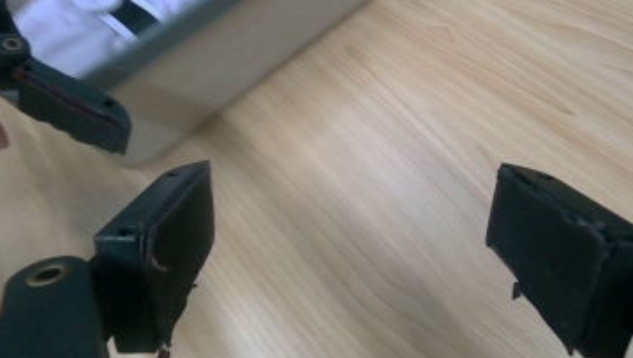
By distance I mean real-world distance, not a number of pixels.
Q: distance between the spot at pixel column 147, row 53 and the spot at pixel column 323, row 212?
~12.7 cm.

Q: distance between the spot at pixel column 409, row 89 and the spot at pixel column 156, row 85?
~16.0 cm.

Q: distance between the spot at pixel column 468, row 210 and the spot at pixel column 498, row 348?
~7.1 cm.

